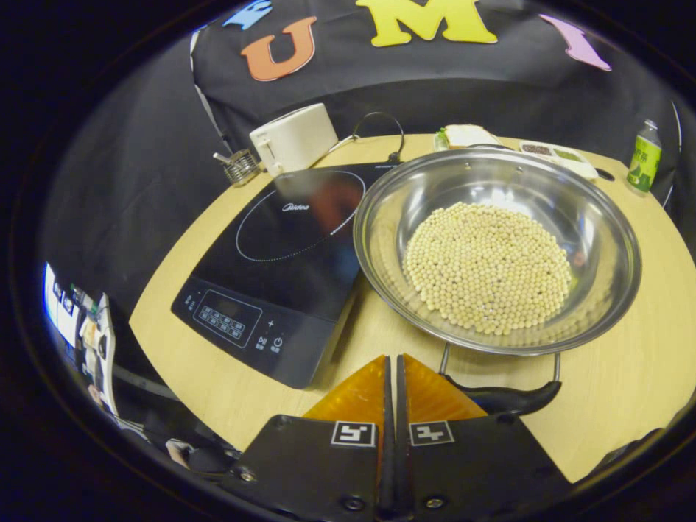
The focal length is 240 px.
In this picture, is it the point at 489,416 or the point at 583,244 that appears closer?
the point at 489,416

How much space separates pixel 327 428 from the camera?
0.064m

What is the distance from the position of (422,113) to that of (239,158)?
21.38 inches

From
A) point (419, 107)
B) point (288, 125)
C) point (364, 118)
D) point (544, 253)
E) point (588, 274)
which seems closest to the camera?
point (588, 274)

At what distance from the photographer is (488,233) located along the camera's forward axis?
23.0cm

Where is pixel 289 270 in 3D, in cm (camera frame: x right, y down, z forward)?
(-6.2, 1.1, 24.4)

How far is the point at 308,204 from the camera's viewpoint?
12.67 inches

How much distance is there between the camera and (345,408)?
0.275 feet

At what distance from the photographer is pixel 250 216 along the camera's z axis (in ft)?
1.170

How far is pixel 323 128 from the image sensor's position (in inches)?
21.25

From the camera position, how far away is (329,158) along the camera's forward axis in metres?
0.564

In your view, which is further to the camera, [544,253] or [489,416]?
[544,253]

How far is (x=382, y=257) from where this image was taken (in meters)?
0.229

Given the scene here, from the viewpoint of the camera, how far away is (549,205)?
0.667 ft

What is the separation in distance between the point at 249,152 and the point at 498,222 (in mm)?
672

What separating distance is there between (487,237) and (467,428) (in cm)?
23.0

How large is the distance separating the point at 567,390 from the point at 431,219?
26.0 centimetres

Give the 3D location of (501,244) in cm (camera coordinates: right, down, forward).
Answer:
(16.4, -2.1, 21.7)

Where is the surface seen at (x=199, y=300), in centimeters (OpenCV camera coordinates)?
(-19.5, 5.4, 26.1)

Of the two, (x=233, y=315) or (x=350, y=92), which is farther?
(x=350, y=92)

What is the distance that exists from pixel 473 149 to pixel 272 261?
0.292m

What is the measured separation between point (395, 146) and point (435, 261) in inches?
16.27

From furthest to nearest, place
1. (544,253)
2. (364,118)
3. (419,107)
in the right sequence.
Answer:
(364,118) > (419,107) > (544,253)
